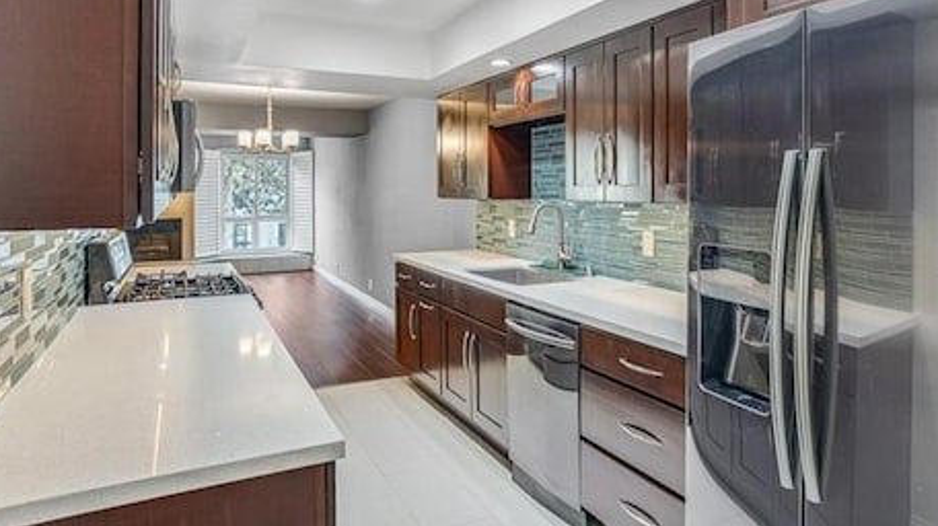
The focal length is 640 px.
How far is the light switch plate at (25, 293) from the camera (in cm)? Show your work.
Edges: (26, 265), (27, 316)
Actual size: about 14.0 cm
Size in pixels = sqrt((27 - 26)^2 + (316 - 265)^2) = 51 px
Depth = focal length * actual size / size in pixels = 640 * 14.0 / 51 = 175.7 cm
